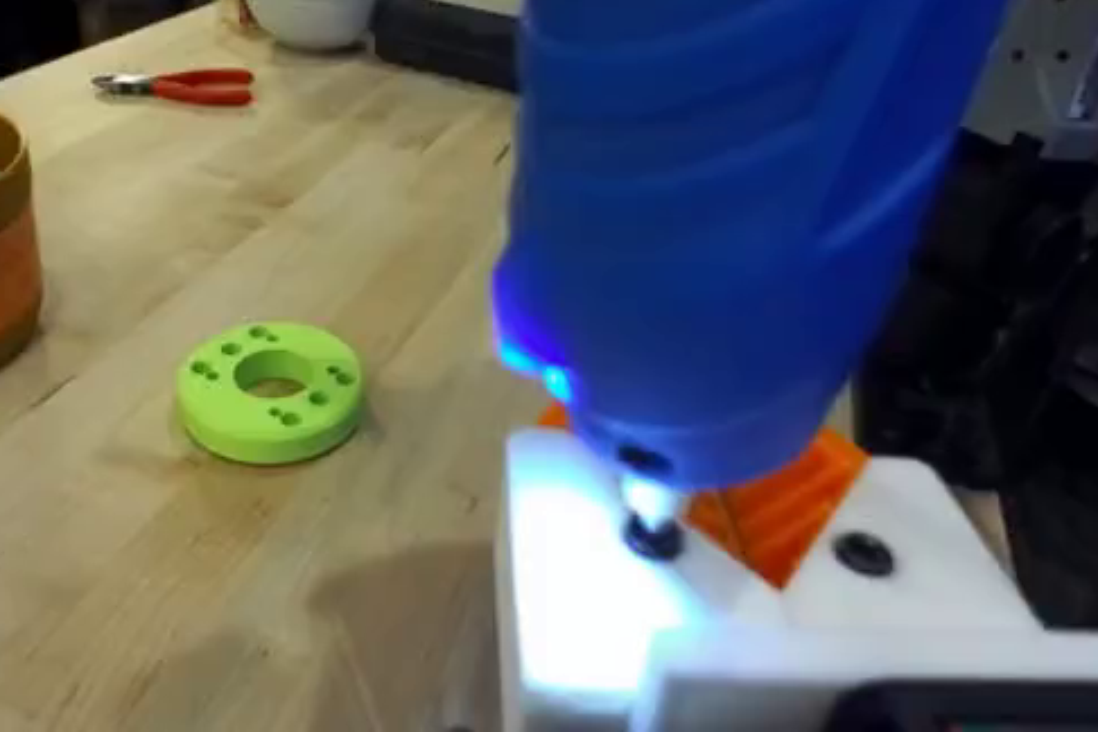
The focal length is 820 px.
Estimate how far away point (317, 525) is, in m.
0.352
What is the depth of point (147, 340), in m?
0.440
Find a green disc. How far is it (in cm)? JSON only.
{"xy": [272, 380], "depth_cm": 41.7}
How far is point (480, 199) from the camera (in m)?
0.616
